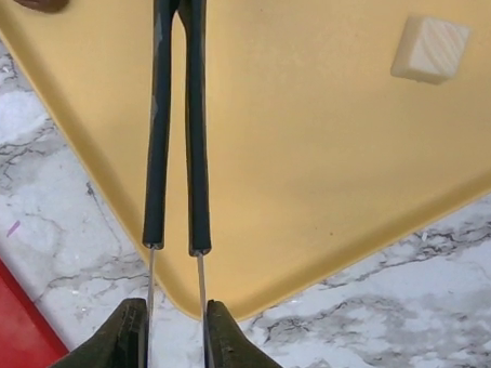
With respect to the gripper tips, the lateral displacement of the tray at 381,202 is 106 mm to the right.
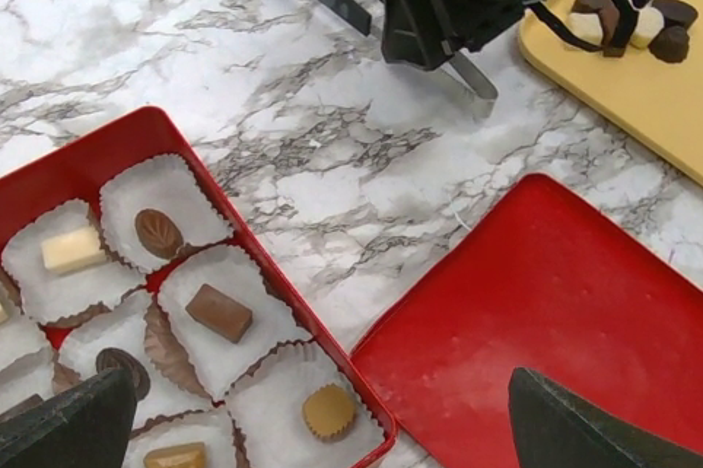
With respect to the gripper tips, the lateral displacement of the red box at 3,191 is 193 mm to the left.
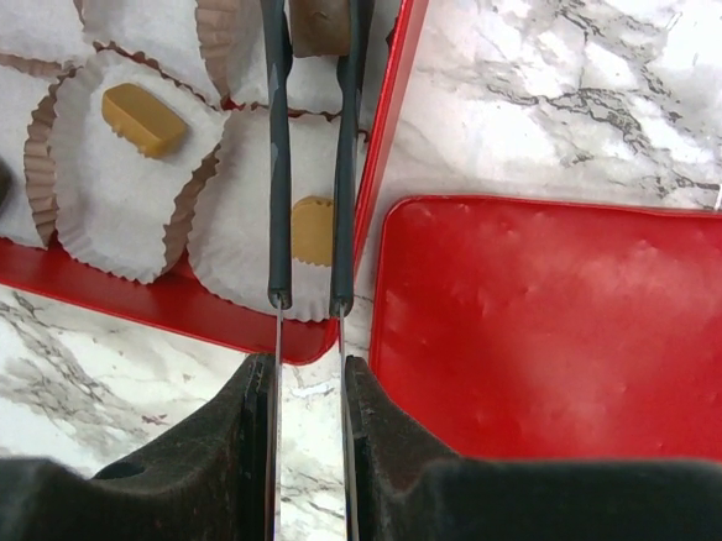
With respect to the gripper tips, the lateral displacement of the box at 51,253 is 121 mm to the left.
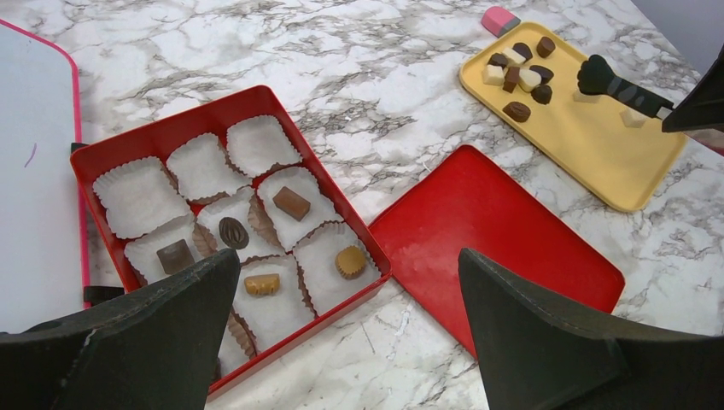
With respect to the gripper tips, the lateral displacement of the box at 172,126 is 188 mm to the left.
